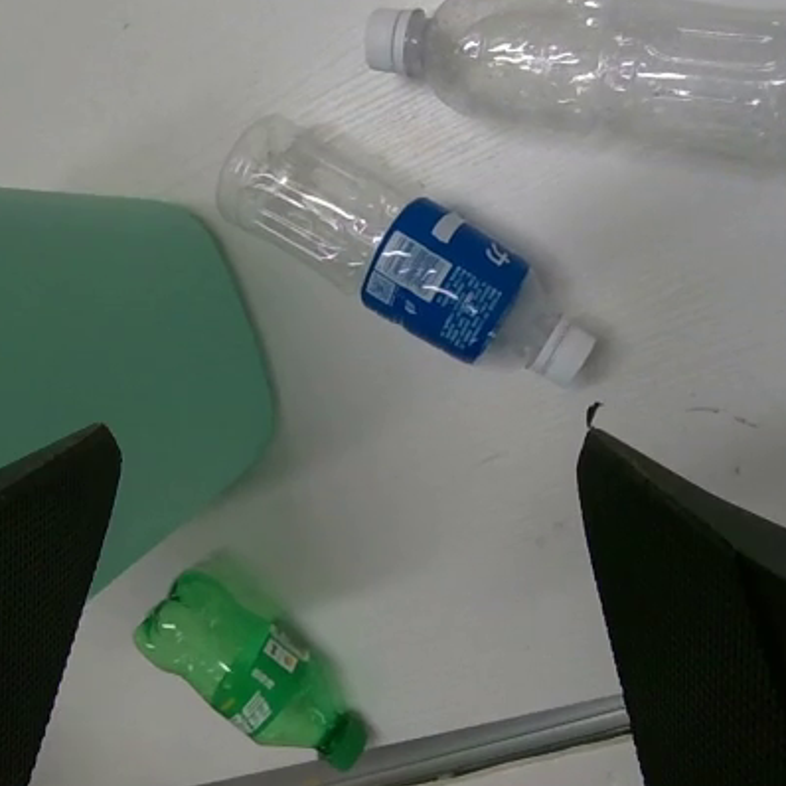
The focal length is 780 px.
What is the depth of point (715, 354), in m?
0.394
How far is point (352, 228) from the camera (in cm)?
39.6
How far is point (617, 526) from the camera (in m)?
0.123
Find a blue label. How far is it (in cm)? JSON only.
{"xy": [441, 277], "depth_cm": 37.2}
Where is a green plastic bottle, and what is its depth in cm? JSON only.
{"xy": [216, 632], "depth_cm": 47.3}
